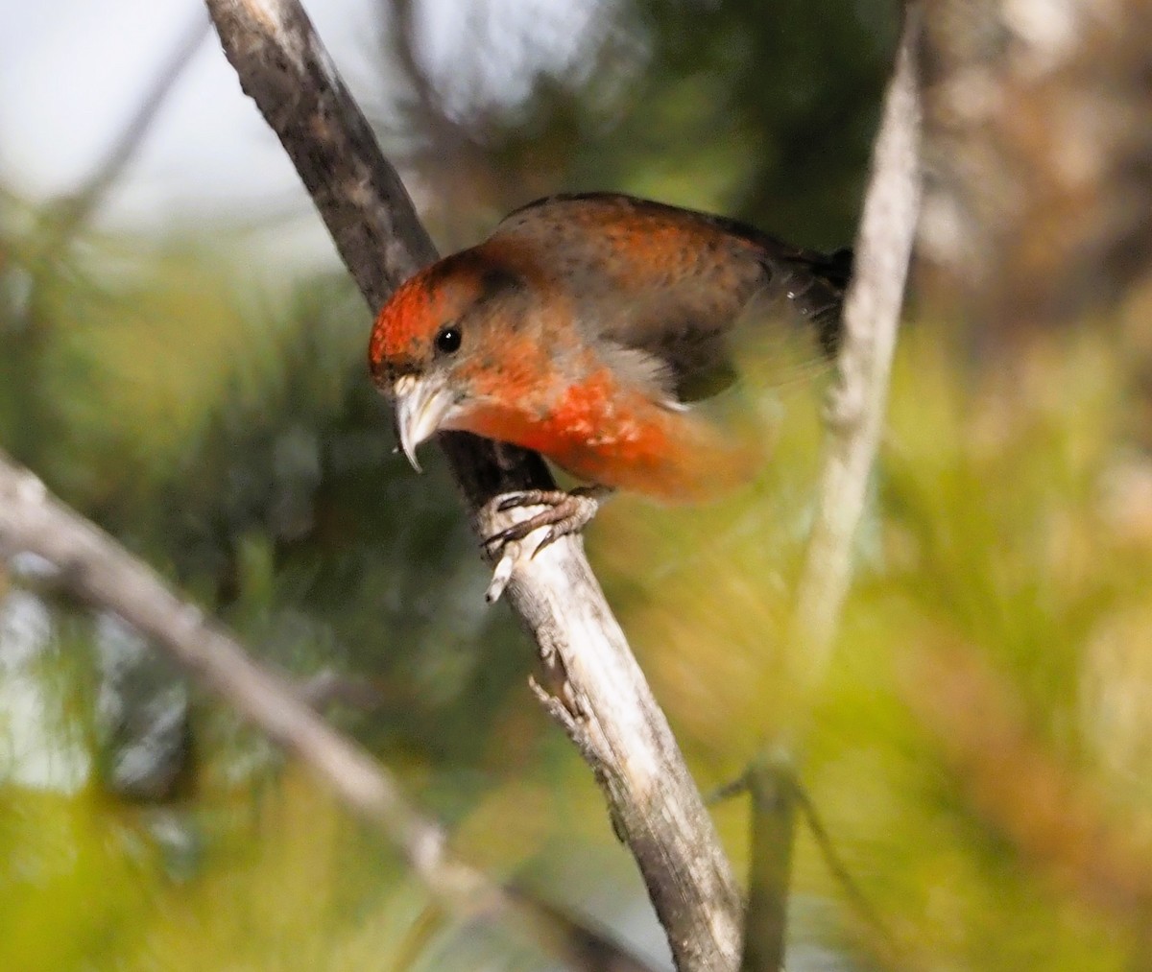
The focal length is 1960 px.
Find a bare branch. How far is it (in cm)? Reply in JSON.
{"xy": [846, 459], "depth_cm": 34.1}
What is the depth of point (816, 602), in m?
0.336
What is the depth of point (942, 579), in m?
0.327
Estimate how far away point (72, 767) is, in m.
0.394
